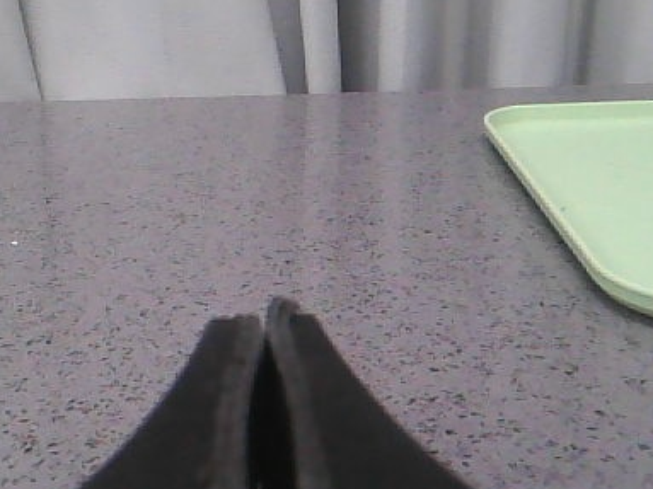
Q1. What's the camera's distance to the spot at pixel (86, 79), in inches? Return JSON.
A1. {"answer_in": 25.3}

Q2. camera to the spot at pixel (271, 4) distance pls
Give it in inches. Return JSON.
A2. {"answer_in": 25.0}

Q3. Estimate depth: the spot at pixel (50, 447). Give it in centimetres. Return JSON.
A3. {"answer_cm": 25.8}

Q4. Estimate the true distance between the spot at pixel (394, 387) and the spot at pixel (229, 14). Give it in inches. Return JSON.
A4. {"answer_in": 16.3}

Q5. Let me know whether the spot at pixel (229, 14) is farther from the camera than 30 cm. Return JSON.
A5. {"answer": true}

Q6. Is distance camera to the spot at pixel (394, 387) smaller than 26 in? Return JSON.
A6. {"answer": true}

